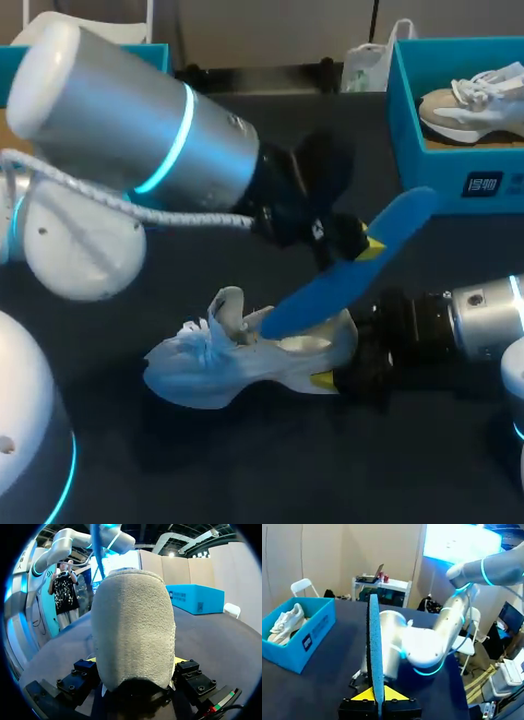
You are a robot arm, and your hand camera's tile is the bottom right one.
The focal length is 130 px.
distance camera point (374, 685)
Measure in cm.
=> 8.9
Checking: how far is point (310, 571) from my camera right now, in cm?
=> 188.5
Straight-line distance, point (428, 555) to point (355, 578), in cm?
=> 109.8
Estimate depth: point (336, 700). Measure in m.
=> 0.301
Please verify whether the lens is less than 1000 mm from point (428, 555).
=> no
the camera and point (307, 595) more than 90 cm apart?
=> yes
